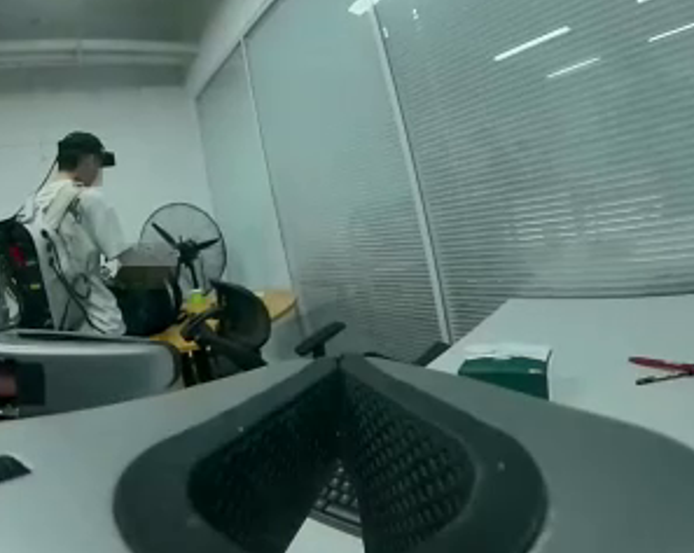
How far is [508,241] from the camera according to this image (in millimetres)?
1052

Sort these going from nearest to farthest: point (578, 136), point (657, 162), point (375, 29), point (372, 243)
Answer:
point (657, 162) < point (578, 136) < point (375, 29) < point (372, 243)

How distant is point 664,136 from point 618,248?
0.310m

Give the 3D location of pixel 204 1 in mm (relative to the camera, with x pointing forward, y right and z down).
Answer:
(2008, -1111, -2036)

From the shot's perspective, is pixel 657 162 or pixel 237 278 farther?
pixel 237 278

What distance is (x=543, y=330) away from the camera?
2.736 ft

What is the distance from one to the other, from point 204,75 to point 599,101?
261.5 centimetres

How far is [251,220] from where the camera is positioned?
2.346 m

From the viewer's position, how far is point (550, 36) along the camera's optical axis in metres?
0.721

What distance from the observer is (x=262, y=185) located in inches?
82.12

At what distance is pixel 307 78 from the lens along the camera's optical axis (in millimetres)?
1504

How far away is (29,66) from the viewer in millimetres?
1827

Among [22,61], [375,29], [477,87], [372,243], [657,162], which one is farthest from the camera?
[22,61]

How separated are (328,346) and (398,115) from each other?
1341 millimetres

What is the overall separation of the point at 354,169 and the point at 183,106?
2.131 metres

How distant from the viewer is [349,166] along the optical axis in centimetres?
148.6

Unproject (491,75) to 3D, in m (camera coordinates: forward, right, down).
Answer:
(0.889, 0.444, -0.580)

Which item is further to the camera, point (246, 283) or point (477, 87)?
point (246, 283)

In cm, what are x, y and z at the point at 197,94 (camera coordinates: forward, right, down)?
(249.3, -125.9, -145.9)

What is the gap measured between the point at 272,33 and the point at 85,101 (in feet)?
6.177

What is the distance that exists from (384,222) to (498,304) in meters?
0.555

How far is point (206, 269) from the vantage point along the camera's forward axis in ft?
8.874
